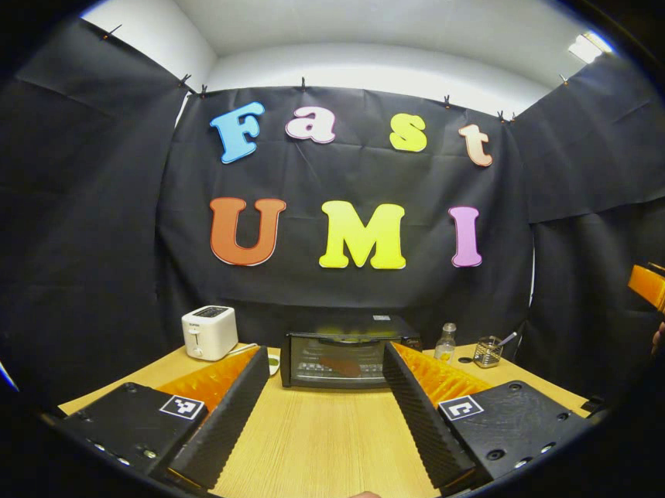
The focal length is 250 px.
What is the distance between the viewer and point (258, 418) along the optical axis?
0.398 meters

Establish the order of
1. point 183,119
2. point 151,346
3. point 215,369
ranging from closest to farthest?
point 215,369 < point 151,346 < point 183,119

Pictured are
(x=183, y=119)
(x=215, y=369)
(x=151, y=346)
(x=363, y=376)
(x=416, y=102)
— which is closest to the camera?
(x=215, y=369)

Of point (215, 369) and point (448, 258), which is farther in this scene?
point (448, 258)

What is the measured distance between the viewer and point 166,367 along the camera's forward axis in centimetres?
51.1

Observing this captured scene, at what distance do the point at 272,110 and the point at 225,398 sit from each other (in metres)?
1.244

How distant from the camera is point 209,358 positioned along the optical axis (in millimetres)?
611

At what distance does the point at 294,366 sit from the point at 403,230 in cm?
69.6

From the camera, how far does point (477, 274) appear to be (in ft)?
3.053

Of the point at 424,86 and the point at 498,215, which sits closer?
the point at 498,215

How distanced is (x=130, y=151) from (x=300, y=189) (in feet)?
2.398

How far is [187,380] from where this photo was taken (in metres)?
0.086

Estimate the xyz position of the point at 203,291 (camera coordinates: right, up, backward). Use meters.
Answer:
(-0.518, -0.197, -0.886)

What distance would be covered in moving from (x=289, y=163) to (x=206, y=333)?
801mm

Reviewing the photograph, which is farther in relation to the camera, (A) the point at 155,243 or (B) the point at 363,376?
(A) the point at 155,243

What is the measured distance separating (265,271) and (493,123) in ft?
4.917

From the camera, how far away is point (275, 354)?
2.505 feet

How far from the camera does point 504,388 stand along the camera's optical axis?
64 mm

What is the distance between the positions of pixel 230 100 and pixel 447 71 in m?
1.428

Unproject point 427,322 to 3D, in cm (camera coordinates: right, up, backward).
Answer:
(38.3, -33.8, -90.8)

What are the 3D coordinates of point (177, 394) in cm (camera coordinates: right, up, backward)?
(-6.5, -7.1, -7.2)

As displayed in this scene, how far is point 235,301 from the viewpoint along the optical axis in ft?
2.933

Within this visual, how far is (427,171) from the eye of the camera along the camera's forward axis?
0.991 meters
